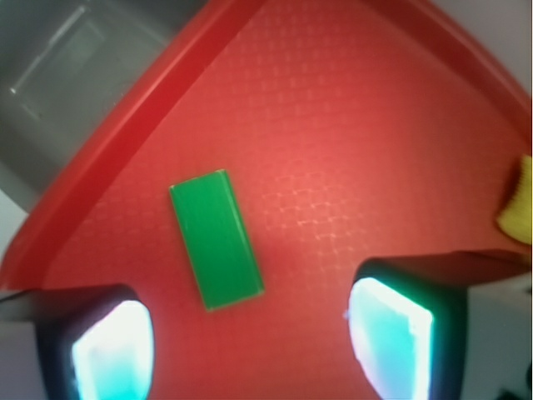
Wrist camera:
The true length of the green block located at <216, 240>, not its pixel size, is 6.2 cm.
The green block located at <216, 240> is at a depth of 13.0 cm.
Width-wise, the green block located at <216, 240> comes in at 3.0 cm.
